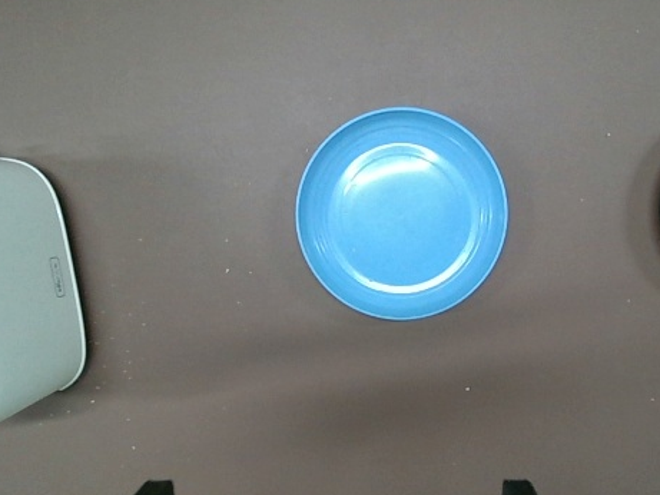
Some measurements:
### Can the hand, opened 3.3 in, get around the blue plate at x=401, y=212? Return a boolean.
False

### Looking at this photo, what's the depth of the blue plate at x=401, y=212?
The blue plate at x=401, y=212 sits 538 mm from the camera.

